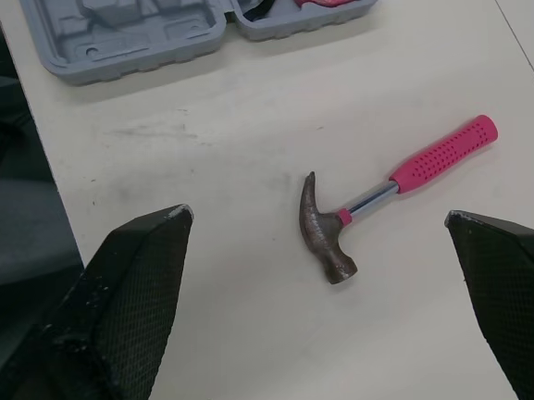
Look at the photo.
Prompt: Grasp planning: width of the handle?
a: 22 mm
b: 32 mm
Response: a

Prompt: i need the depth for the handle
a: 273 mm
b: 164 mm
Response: a

